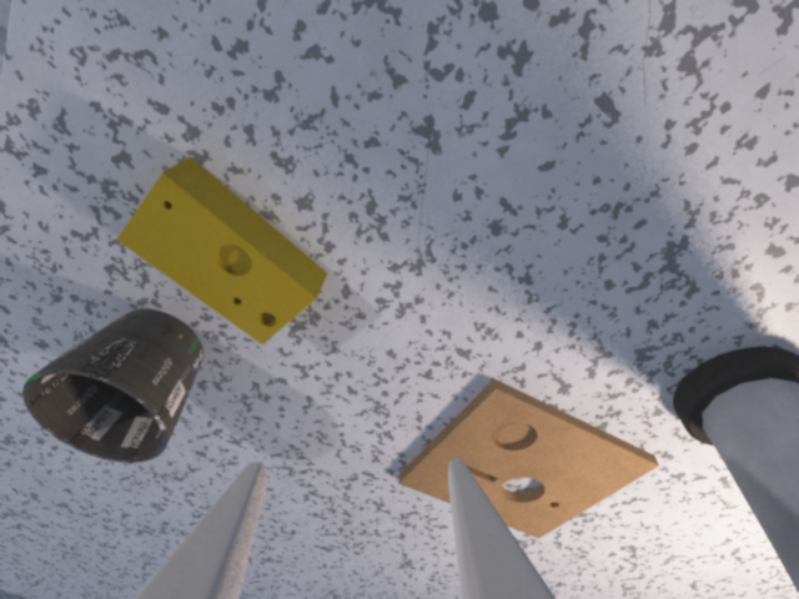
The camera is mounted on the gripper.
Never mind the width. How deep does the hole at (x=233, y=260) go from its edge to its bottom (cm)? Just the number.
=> 0.4
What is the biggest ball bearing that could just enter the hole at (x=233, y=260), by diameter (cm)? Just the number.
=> 2.2
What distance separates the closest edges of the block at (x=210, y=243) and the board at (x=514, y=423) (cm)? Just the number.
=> 15.4
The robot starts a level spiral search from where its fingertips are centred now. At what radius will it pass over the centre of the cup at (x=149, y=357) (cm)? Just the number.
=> 23.4
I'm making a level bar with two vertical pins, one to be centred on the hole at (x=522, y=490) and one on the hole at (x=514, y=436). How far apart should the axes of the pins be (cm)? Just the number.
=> 8.0
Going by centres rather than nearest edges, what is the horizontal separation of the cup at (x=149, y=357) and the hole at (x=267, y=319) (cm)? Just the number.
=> 12.2
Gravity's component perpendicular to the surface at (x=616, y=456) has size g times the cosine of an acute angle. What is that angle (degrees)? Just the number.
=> 0
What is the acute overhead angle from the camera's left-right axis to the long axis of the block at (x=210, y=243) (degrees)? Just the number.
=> 46
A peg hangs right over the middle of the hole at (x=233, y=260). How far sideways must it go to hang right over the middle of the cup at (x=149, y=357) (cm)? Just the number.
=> 13.8
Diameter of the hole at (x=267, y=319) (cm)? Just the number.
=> 1.2
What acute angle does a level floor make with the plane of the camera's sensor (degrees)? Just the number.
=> 35
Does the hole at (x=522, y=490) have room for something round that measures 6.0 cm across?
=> no
